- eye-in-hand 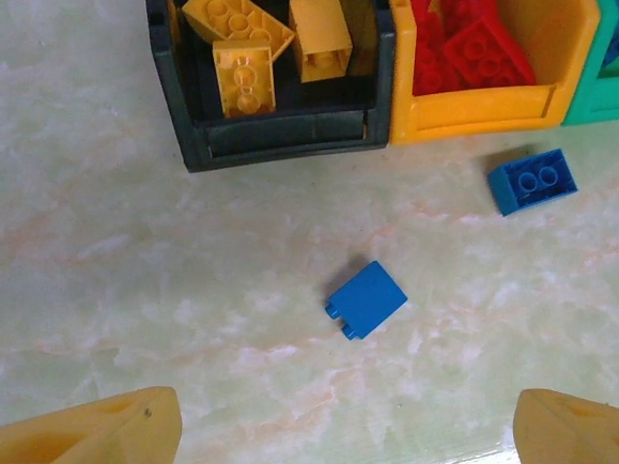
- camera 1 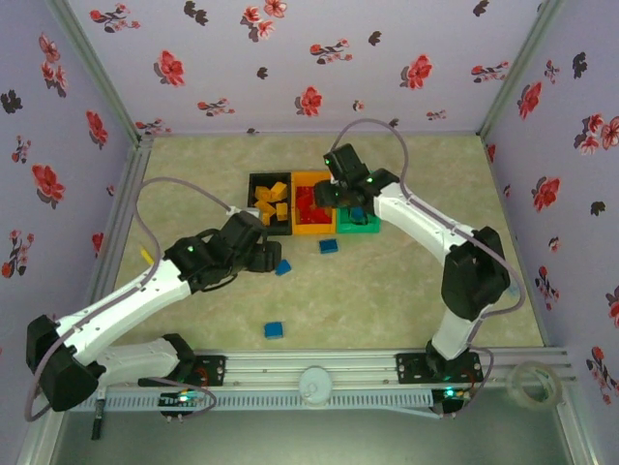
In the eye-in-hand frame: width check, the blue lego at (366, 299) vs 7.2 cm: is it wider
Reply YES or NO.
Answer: NO
